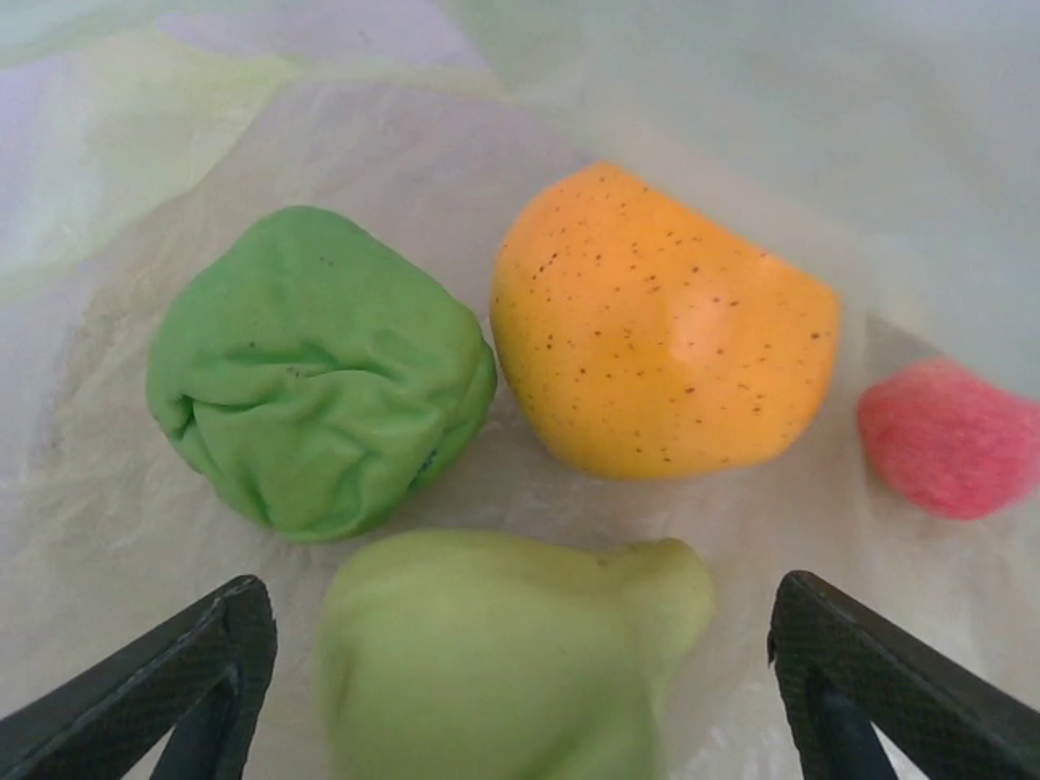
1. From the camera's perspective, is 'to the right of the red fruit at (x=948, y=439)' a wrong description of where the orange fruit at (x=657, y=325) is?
Yes.
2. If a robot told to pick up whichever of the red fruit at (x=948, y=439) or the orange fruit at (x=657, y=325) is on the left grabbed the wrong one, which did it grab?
The red fruit.
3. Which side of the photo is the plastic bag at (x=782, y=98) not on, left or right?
Left.
